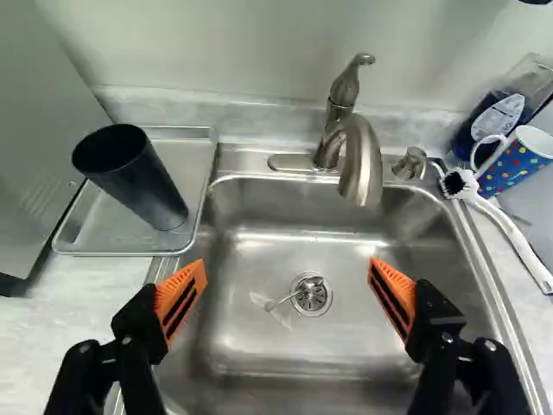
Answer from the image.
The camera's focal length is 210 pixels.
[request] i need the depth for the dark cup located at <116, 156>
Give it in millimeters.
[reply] Roughly 292 millimeters.
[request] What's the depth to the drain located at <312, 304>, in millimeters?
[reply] Roughly 531 millimeters.
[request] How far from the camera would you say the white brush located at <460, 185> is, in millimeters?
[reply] 427 millimeters, roughly.
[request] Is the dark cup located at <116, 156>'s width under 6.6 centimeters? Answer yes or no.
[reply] no
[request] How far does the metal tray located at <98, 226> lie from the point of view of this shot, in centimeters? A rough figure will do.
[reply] 37 centimeters from the camera.
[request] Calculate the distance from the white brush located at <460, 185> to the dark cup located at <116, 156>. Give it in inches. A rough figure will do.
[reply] About 25 inches.
